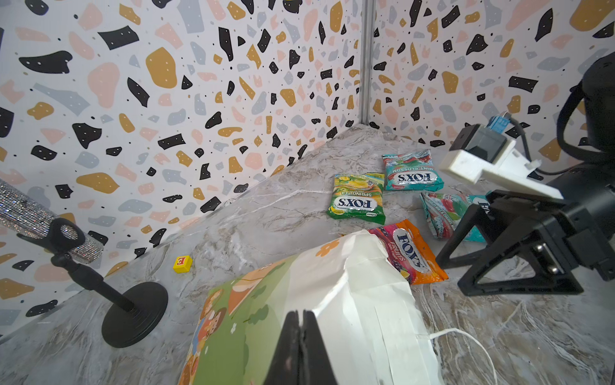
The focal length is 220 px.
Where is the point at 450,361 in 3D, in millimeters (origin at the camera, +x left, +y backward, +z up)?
(-212, -308, -211)

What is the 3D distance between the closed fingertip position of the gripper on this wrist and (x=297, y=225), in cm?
43.4

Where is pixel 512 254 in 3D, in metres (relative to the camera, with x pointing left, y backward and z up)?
(-0.185, -0.189, -0.042)

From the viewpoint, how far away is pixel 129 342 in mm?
381

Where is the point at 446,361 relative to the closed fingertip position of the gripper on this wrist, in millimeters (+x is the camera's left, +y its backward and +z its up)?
(-207, -214, -161)

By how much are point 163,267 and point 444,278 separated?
0.585 metres

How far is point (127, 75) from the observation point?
15.86 inches

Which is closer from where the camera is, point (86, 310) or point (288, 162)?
point (86, 310)

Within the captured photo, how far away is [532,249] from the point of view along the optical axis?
0.594ft

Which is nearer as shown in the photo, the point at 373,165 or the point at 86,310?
the point at 86,310

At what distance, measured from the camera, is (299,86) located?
64.9cm

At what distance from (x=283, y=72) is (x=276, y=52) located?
4.8 cm

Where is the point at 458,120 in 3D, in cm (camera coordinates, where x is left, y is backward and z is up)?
(-46.7, -64.5, 23.5)

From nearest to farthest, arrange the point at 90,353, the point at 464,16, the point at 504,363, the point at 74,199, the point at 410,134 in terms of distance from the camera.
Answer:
the point at 504,363
the point at 90,353
the point at 74,199
the point at 464,16
the point at 410,134

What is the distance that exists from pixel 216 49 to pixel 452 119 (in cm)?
68.1

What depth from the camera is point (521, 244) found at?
0.178 meters

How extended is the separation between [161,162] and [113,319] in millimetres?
310

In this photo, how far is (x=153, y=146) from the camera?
1.568ft

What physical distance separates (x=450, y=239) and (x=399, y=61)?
0.655 meters

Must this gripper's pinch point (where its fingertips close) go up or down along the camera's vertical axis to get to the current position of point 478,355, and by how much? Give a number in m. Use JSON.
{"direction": "down", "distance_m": 0.153}

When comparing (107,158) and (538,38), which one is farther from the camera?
(538,38)

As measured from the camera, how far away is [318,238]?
49.2 centimetres

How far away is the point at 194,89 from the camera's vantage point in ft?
1.580

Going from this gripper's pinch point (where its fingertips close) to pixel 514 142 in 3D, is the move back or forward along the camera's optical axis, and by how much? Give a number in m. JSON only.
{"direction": "forward", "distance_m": 0.093}

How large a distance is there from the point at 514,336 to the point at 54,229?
0.686 metres

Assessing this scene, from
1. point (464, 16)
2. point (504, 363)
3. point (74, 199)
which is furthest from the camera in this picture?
point (464, 16)

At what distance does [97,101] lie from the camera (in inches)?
15.43
